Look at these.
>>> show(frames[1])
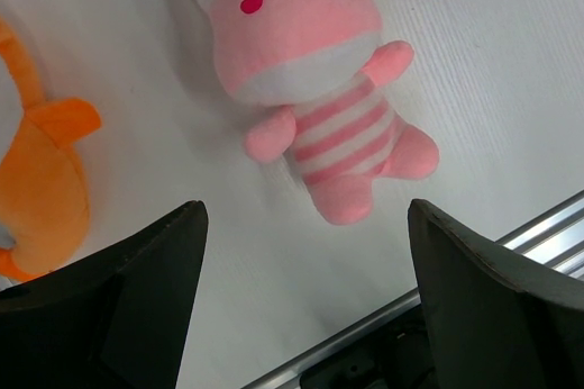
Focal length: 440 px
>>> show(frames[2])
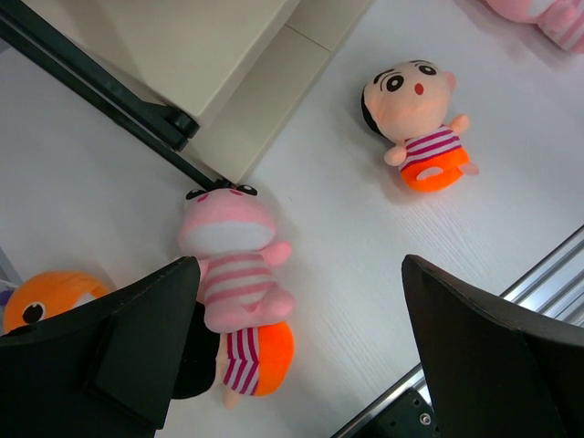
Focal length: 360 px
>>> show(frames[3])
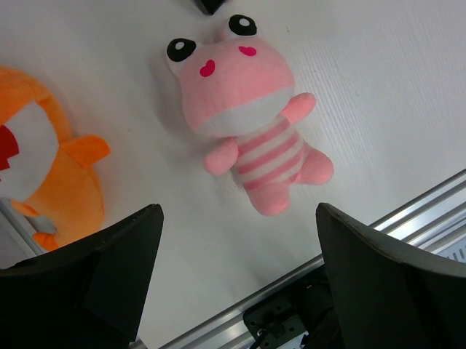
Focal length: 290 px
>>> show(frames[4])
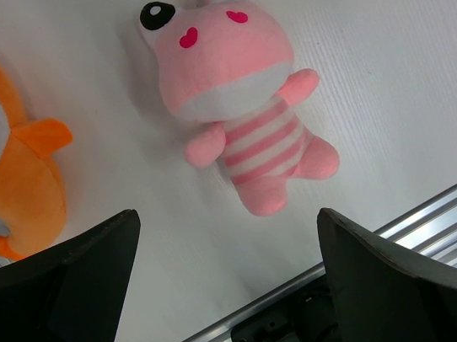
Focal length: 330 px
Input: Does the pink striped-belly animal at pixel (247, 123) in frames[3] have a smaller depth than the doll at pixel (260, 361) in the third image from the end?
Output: Yep.
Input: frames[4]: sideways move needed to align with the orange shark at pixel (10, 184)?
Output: Left by 16 cm.
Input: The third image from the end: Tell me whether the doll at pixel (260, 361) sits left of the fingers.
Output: Yep.
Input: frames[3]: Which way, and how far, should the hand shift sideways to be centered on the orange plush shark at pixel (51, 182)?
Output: Left by 17 cm.
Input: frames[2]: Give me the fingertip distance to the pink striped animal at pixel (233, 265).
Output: Approx. 25 cm.
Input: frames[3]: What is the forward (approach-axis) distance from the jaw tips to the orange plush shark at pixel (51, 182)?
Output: Approx. 7 cm.
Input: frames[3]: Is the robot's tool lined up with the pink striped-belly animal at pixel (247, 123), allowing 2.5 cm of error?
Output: Nope.
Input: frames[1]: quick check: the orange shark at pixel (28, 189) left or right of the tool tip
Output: Left.
